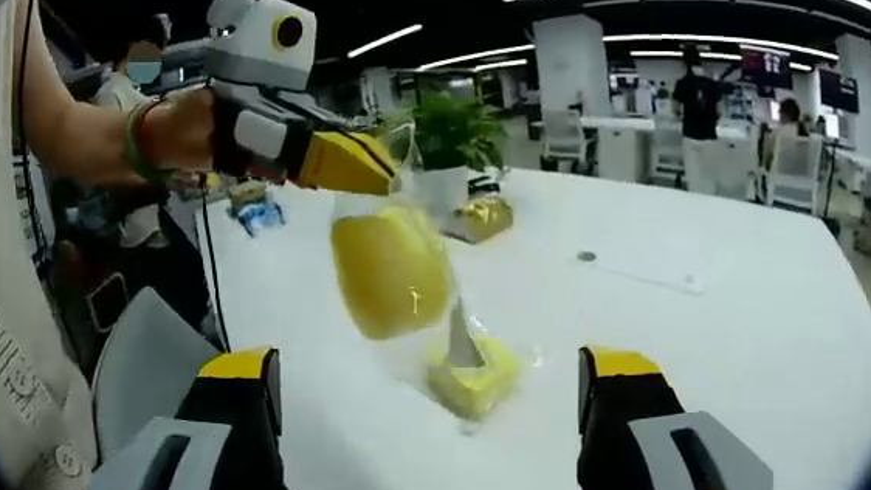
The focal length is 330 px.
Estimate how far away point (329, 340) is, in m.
0.443
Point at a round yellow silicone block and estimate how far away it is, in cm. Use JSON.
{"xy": [389, 253], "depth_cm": 16.7}
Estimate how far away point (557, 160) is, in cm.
338.9
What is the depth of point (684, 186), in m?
2.319
